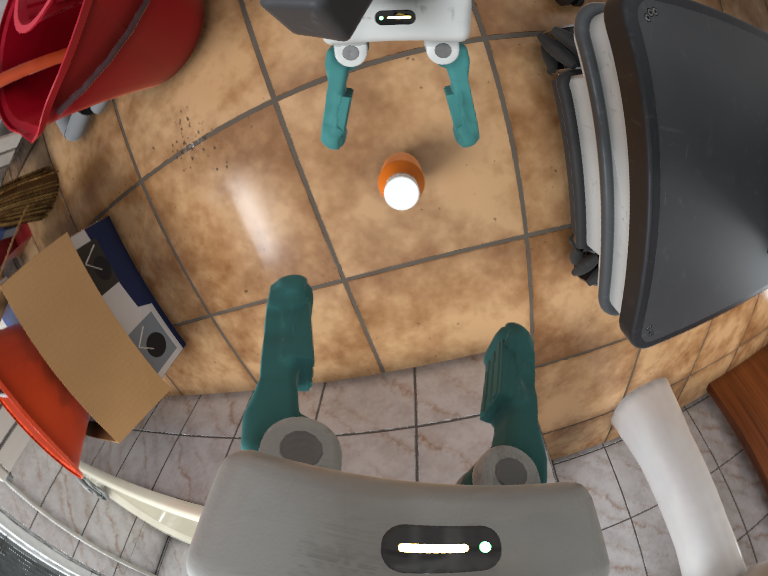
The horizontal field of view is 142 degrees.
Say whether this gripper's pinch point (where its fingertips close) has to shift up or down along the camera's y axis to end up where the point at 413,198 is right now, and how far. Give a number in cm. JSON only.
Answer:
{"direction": "up", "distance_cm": 10.4}

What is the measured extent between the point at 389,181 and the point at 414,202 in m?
0.033

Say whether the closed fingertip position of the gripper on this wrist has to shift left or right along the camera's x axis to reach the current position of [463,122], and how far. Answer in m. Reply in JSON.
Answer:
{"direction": "right", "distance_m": 0.041}

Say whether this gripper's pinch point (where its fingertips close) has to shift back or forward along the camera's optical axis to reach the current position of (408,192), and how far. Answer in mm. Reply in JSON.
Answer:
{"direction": "forward", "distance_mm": 179}

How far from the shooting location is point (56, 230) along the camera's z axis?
50.4cm

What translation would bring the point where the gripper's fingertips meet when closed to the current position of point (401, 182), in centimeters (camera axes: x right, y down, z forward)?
(0.9, -11.8, 17.4)

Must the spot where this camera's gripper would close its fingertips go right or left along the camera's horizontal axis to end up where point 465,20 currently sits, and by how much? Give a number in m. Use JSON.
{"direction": "right", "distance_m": 0.030}

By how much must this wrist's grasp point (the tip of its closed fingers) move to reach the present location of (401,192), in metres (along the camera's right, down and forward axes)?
(0.009, -0.109, 0.179)

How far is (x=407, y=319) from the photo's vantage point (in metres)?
0.577

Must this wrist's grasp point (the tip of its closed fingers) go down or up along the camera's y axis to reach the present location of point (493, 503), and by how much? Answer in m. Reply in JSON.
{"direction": "down", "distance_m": 0.023}

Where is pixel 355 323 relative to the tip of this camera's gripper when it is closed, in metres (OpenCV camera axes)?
(-0.063, 0.055, 0.466)

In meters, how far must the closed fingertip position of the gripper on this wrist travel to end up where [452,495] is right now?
0.083

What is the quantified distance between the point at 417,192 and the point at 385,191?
0.106 ft

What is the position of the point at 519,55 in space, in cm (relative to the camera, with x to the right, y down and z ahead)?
(19.8, -34.0, 33.2)

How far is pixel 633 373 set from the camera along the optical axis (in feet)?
2.112

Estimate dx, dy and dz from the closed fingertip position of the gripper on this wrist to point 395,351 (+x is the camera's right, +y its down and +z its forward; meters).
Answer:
(0.015, 0.116, 0.497)

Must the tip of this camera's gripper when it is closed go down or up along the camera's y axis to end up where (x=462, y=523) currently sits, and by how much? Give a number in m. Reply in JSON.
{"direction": "down", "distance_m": 0.024}

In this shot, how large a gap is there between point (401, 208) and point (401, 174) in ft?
0.119

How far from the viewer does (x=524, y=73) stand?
346 mm

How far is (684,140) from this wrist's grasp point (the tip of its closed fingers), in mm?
310
